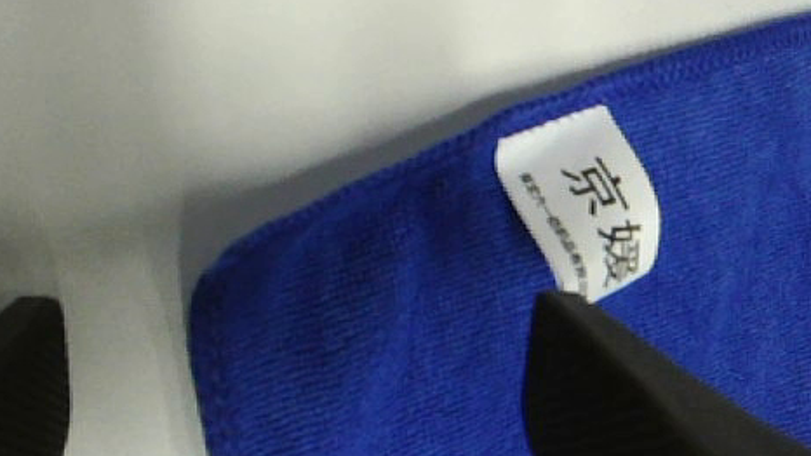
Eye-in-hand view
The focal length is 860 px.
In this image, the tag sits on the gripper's right.
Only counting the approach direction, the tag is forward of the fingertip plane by 3 centimetres.
